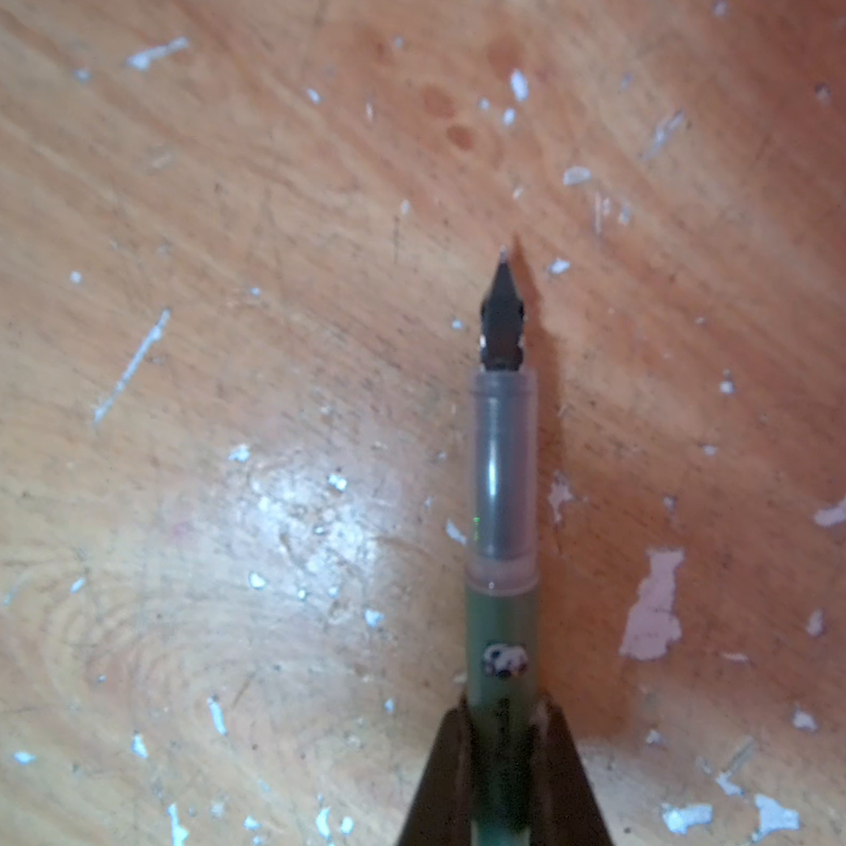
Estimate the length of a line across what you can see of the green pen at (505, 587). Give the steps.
True size: about 1.1 cm
Endpoints: (466, 587), (536, 587)
Size in pixels = 536 - 466 = 70 px
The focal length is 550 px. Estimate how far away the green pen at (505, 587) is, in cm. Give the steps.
Depth = focal length * true size / size in pixels = 550 * 1.1 / 70 = 8.6 cm
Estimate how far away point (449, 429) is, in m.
0.088
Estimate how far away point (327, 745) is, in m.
0.101
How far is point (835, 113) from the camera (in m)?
0.077
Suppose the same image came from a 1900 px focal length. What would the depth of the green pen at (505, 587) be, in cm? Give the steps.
Depth = focal length * true size / size in pixels = 1900 * 1.1 / 70 = 29.9 cm
